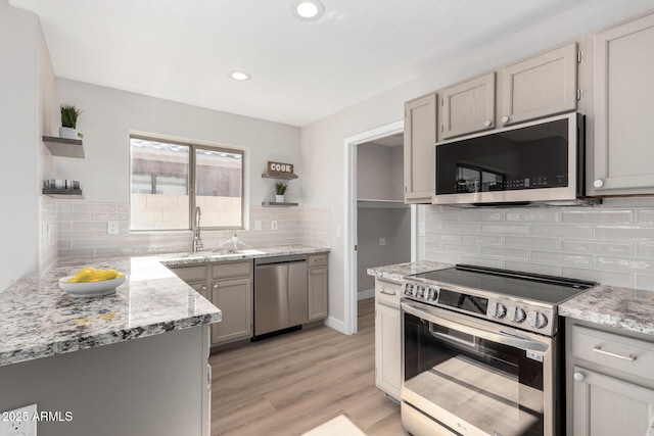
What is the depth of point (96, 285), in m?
1.381
